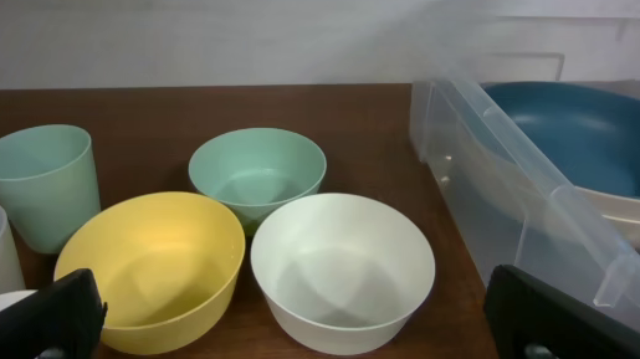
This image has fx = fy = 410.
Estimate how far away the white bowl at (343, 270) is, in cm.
27.9
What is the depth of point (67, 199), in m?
0.298
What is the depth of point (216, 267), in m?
0.304
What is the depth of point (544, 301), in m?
0.075
